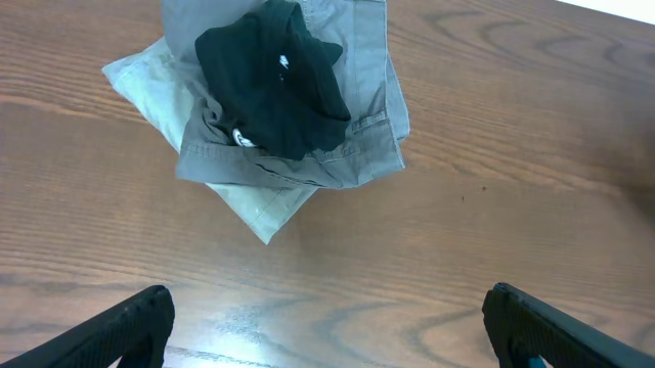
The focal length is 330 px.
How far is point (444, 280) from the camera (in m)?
0.428
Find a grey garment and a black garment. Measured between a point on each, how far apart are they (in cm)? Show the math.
Grey garment: pixel (358, 153), depth ≈ 37.5 cm
Black garment: pixel (272, 87), depth ≈ 34.6 cm
Gap across the image ≈ 11.3 cm
Depth gap = 37.5 - 34.6 = 2.9 cm
Straight-line distance = √(gap across the image² + depth gap²) = √(11.3² + 2.9²) = 11.7 cm
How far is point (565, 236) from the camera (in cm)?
47.6
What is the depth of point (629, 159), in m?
0.530
